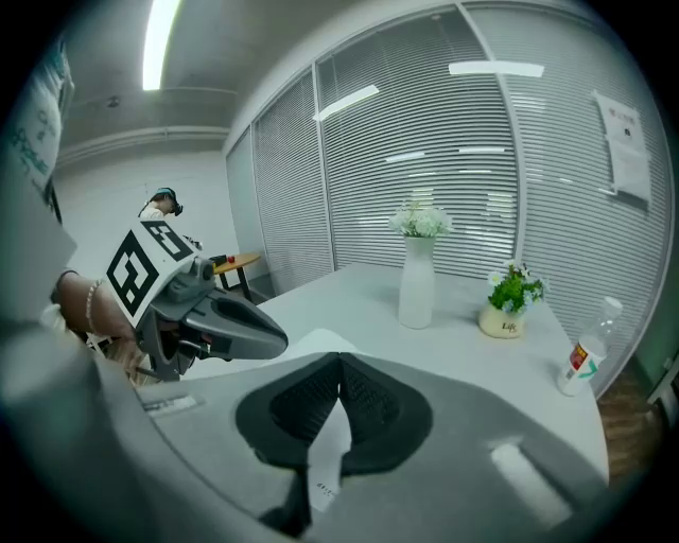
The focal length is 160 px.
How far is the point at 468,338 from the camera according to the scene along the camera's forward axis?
321 millimetres

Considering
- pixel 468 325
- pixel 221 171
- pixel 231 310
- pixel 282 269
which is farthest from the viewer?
pixel 221 171

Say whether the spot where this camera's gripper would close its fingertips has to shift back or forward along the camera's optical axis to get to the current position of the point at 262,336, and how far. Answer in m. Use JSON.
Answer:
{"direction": "forward", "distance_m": 0.034}

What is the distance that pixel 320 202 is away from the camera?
1137mm

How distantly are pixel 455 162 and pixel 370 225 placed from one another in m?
0.57

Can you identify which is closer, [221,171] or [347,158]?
[347,158]

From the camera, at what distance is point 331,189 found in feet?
3.43

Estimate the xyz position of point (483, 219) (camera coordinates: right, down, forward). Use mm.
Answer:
(653, -246, 572)

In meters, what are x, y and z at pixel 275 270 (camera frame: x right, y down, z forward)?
(-0.820, -0.018, 1.915)

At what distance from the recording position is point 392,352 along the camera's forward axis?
1.080 ft

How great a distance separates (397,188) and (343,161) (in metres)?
0.42

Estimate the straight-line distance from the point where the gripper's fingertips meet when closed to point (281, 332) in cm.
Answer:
8.6

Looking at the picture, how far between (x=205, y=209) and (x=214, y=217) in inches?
8.80

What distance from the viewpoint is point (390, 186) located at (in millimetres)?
803

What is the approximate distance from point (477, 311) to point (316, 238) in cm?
114.9

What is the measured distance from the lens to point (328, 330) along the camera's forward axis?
429 millimetres

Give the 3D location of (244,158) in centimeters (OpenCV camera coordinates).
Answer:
(-130.2, -154.1, 169.9)

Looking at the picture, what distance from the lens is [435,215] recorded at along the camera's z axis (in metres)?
0.30

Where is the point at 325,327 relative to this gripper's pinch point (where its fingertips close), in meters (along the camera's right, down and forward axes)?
(-0.038, 0.104, 0.337)

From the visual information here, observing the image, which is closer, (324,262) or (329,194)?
(329,194)

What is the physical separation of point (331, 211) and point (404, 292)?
892 mm

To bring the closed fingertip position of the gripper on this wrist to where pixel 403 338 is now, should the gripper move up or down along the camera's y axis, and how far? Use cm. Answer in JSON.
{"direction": "down", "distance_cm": 11.2}

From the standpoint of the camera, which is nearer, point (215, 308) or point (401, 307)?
point (215, 308)

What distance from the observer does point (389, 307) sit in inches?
20.37

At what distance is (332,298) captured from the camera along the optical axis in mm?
614

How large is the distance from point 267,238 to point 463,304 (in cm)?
193.5

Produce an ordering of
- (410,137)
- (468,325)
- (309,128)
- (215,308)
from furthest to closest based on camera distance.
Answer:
(309,128) → (410,137) → (468,325) → (215,308)
